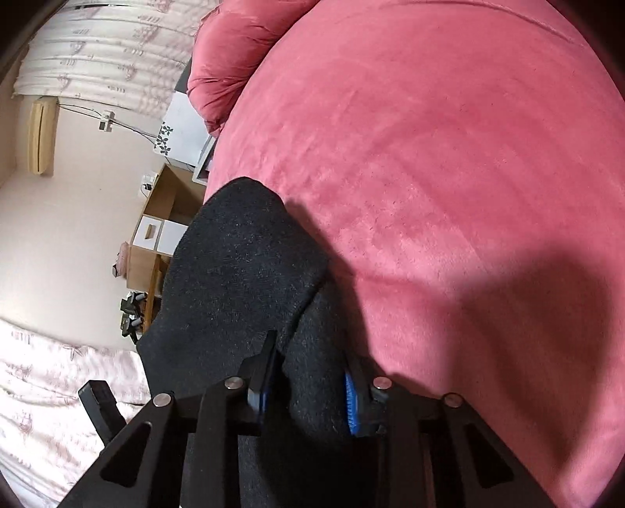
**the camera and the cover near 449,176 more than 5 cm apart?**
Yep.

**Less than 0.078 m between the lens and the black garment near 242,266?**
Nope.

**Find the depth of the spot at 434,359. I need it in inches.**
3.5 in.

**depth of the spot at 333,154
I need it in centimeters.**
16.2 cm.

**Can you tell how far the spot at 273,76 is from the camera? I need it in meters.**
0.400 m.

